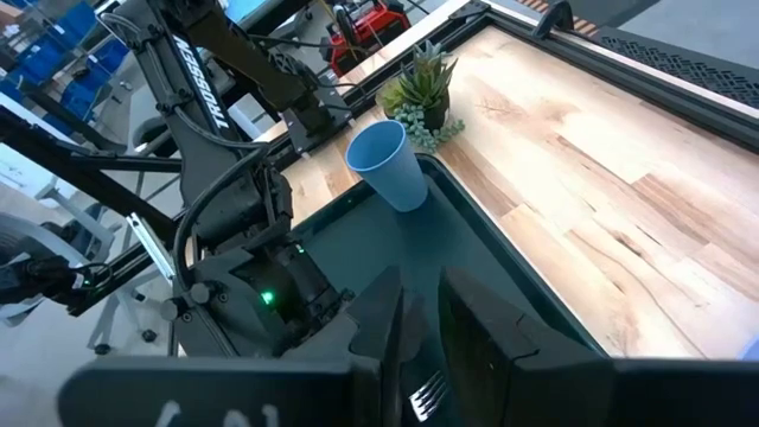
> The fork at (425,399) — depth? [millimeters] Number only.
371
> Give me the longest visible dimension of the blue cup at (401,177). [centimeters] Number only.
12.1
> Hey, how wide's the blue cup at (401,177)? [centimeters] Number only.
6.9
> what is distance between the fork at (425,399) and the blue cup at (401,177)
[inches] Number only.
9.7
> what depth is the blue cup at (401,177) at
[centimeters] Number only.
47.5
